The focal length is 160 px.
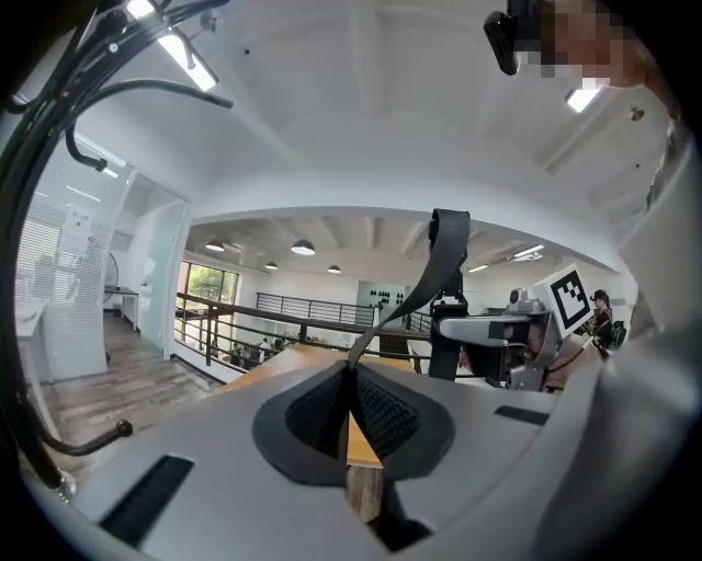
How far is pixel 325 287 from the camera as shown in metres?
6.046

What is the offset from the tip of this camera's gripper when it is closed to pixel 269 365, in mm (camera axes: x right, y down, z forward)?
(-509, 486, 819)

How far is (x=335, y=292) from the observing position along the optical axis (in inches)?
236.69

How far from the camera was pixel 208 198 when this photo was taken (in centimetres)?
189.5

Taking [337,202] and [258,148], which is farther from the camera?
[258,148]

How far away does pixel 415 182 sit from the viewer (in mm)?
1465

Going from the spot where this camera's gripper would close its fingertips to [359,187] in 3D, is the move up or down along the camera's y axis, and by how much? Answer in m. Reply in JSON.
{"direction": "up", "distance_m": 0.999}

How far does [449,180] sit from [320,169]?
1404 millimetres

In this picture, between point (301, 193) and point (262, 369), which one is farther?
point (301, 193)

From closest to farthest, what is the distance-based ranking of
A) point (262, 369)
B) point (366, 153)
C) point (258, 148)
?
point (262, 369) < point (366, 153) < point (258, 148)

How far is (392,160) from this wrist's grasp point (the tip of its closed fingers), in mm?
2042

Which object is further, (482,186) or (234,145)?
(234,145)

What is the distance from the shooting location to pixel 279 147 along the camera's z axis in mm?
1829

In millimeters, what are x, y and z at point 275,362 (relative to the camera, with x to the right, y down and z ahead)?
(-484, 547, 994)

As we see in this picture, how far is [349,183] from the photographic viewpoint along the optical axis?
1571 millimetres

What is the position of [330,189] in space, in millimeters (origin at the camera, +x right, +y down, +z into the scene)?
(-182, -963, 1591)

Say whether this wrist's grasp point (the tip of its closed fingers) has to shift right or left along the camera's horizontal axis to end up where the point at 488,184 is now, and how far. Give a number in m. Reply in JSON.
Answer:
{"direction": "right", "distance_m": 1.539}

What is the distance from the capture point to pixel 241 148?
6.412ft

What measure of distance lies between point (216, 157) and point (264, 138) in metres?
0.870

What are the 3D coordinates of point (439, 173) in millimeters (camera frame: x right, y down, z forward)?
(964, -1139, 1441)

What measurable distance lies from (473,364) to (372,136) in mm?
2379

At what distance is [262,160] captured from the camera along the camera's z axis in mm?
1837

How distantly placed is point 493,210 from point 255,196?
8.801 ft

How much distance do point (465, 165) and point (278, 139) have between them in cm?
249.2

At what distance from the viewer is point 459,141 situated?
143.7cm

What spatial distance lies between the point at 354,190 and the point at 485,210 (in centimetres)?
135.7

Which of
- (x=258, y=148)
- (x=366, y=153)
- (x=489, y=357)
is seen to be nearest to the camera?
(x=489, y=357)
